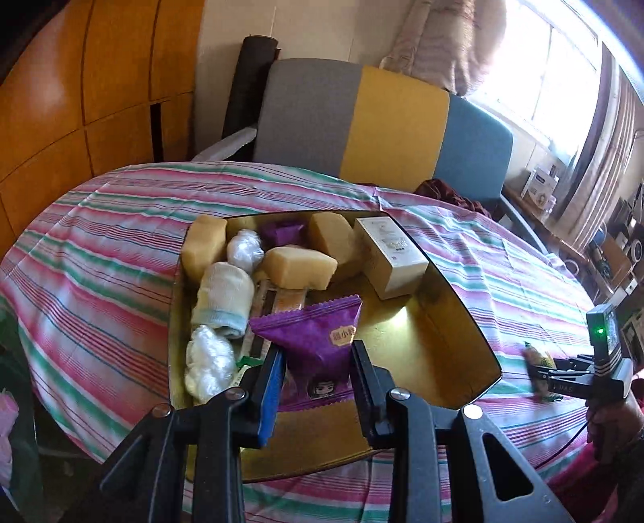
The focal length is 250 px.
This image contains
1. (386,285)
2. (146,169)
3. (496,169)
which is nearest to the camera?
(386,285)

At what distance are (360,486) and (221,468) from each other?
0.545ft

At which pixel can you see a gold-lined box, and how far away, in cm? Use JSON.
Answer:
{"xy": [455, 334], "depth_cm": 23.9}

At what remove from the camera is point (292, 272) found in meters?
0.238

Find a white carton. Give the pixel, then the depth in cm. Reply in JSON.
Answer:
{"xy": [390, 253], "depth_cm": 25.7}

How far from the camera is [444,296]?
0.830 ft

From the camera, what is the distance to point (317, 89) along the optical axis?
29.97 inches

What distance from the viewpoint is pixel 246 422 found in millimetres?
67

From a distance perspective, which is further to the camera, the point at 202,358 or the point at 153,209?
the point at 153,209

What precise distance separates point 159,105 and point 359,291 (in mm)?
1187

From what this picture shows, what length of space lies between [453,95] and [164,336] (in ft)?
3.928

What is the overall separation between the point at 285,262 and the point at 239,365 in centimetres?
10.5

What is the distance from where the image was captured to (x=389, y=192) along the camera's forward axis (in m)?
0.581

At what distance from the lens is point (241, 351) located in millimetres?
208

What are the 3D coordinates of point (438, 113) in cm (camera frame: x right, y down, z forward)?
(49.3, -67.1, 73.9)

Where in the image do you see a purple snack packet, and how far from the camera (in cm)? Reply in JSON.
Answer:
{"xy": [318, 342], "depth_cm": 10.4}

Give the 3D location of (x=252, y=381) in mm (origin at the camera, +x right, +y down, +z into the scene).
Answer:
(-24, 38, 86)

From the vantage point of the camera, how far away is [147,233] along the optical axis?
12.62 inches

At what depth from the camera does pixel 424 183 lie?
0.701m

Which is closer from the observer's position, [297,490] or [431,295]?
[297,490]
